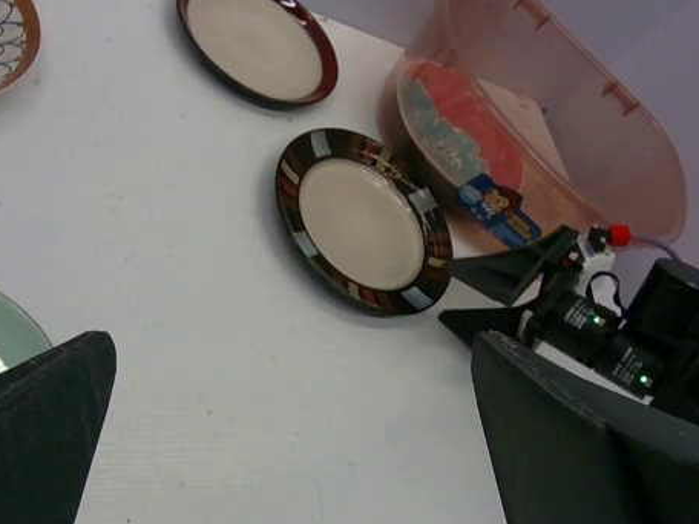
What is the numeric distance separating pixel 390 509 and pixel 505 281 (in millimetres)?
220

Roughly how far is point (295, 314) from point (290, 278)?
0.121 ft

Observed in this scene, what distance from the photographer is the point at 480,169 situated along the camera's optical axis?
0.652 m

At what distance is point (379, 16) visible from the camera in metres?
0.819

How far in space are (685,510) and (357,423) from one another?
1.521 ft

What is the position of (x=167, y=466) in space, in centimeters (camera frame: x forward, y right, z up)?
(40.7, -12.7, -14.3)

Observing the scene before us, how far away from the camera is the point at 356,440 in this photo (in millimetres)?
507

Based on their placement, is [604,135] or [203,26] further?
[604,135]

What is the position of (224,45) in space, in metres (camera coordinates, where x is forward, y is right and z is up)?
(0.646, -0.136, 0.235)

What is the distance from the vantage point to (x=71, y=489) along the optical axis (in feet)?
0.394

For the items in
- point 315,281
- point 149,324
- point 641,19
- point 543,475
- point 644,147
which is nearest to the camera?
point 543,475

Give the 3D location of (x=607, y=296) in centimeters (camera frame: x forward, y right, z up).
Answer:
(55.6, 23.5, -3.2)

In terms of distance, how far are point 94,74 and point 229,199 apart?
0.165m

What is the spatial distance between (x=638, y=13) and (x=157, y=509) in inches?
37.05

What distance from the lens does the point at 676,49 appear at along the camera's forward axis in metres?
0.916

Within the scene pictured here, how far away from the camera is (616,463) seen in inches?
3.23

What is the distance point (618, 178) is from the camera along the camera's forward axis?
34.61 inches

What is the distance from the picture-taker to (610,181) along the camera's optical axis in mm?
890

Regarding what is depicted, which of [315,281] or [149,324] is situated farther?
[315,281]

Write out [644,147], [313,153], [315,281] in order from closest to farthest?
1. [315,281]
2. [313,153]
3. [644,147]

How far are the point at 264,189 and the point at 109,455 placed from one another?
29.1cm

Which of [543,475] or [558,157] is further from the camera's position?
[558,157]

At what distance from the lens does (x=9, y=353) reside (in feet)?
1.224
